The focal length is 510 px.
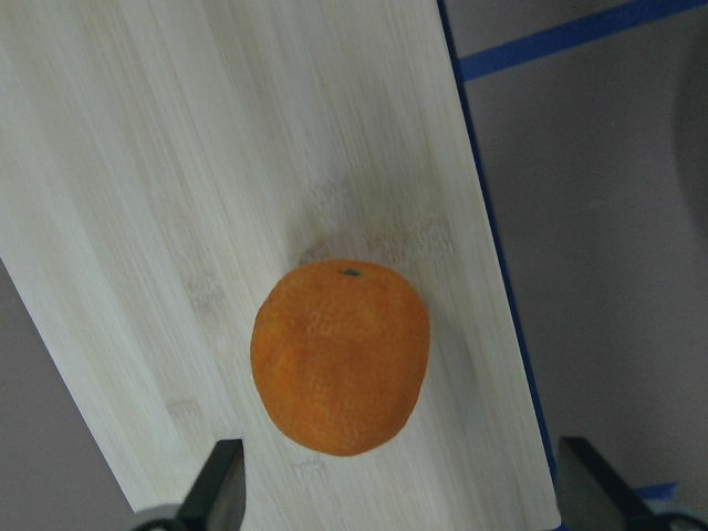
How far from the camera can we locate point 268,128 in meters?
0.205

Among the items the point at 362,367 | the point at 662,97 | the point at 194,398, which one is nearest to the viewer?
the point at 362,367

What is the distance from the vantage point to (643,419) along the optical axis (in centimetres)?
23.9

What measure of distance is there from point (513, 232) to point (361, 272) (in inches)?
2.74

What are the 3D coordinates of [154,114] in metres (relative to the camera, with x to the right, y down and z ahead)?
(-0.084, -0.061, 0.209)

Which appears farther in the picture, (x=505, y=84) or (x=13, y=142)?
(x=13, y=142)

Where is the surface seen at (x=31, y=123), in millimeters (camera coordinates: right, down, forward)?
(-139, -60, 217)

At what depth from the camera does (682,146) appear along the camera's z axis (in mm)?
198

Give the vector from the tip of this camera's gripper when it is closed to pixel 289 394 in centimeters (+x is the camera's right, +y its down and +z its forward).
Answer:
(-3.5, -1.5, 1.2)

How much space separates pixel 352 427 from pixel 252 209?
0.100 metres

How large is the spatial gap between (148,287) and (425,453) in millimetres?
153

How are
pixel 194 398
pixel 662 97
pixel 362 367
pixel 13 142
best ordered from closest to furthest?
pixel 362 367 → pixel 662 97 → pixel 13 142 → pixel 194 398

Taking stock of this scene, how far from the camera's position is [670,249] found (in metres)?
0.212

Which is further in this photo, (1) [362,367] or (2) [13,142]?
(2) [13,142]

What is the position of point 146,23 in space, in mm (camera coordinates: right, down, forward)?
(-82, -93, 198)

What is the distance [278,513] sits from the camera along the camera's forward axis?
0.272 meters

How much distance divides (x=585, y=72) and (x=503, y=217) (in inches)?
2.44

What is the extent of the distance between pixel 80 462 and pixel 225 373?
0.118 metres

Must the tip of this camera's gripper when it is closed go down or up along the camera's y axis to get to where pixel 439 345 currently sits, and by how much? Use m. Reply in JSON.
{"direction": "up", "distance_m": 0.023}

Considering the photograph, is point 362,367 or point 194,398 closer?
point 362,367

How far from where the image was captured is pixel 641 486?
0.824ft

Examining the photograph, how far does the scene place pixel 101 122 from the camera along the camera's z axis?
0.698ft

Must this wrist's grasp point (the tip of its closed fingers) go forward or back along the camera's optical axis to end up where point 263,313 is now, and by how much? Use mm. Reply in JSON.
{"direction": "forward", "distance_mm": 28}

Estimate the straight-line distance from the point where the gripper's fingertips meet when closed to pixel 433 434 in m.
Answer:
0.089

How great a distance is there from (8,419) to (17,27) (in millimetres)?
207

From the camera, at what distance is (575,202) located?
0.210 meters

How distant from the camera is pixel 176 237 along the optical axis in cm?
22.5
